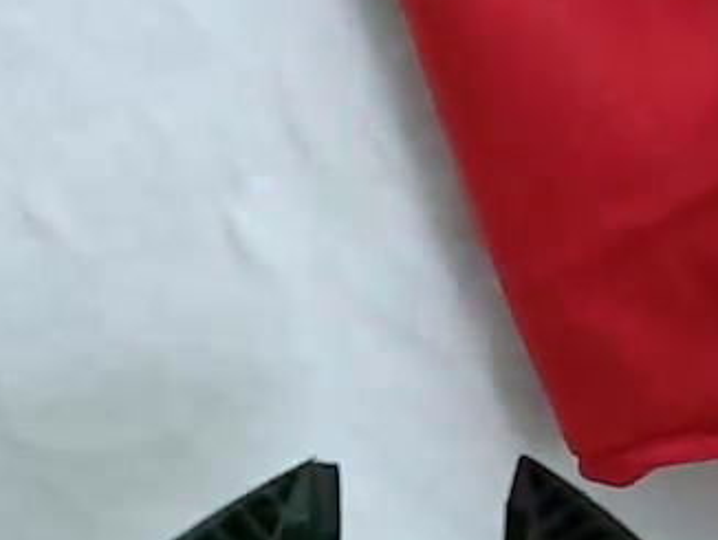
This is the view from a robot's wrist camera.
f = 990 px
Looking at this photo, what's the depth of the spot at (x=701, y=76)? Use a full sentence.
Answer:
The camera is separated from the spot at (x=701, y=76) by 16.9 centimeters.
What's the distance to the spot at (x=606, y=40) from the camera position? Use a full sentence.
Answer:
The scene depth at the spot at (x=606, y=40) is 17.0 centimeters.
In the actual world, the spot at (x=113, y=358) is how far from the spot at (x=701, y=76)? Use a full sentence.
Answer:
The Euclidean distance from the spot at (x=113, y=358) to the spot at (x=701, y=76) measures 11.8 centimeters.
camera to the spot at (x=75, y=300) distance pls
Use a full sentence.
Answer:
The spot at (x=75, y=300) has a depth from the camera of 19.3 centimeters.
What's the camera's distance to the spot at (x=113, y=358)? Use a full sentence.
Answer:
From the lens, the spot at (x=113, y=358) is about 19.1 centimeters away.
At what distance from the camera does the spot at (x=547, y=3) appear? Use a full sentence.
Answer:
Measured from the camera, the spot at (x=547, y=3) is 17.2 centimeters away.
